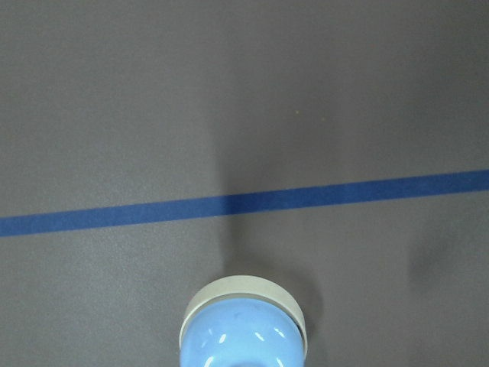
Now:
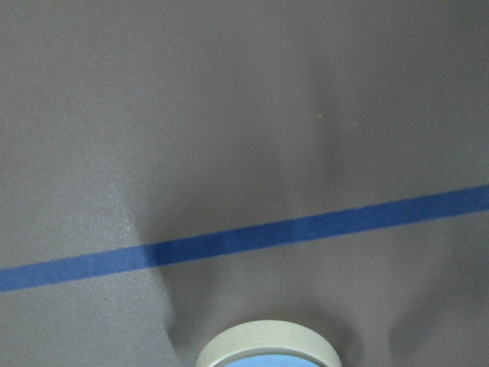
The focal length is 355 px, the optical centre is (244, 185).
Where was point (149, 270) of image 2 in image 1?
[155, 227]
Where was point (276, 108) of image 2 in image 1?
[264, 105]
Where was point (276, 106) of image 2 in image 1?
[264, 103]
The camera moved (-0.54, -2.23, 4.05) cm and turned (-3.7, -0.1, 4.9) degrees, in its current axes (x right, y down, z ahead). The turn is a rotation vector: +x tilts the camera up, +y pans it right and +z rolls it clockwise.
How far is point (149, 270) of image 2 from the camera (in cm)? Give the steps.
Match in image 1: (155, 227)
Lens distortion: small
With the camera's turn undone = (155, 227) rotated by (3.7, 0.1, -4.9) degrees = (159, 211)
Parallax in y = 211 - 270 = -59 px
Pixels from centre = 211 - 185 = 26 px
Depth = (focal length × move down - pixels from centre × move ahead) / parallax = (355 × (-2.23) - 26 × 4.05) / (-59) = (-791.65 - 105.3) / (-59) = -896.95 / (-59) = 15.2 cm
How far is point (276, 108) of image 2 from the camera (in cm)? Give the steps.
Match in image 1: (264, 105)
Lens distortion: small
With the camera's turn undone = (264, 105) rotated by (3.7, 0.1, -4.9) degrees = (257, 79)
Parallax in y = 79 - 108 = -29 px
Pixels from centre = 79 - 185 = -106 px
Depth = (focal length × move down - pixels from centre × move ahead) / parallax = (355 × (-2.23) - (-106) × 4.05) / (-29) = (-791.65 - (-429.3)) / (-29) = -362.35 / (-29) = 12.5 cm
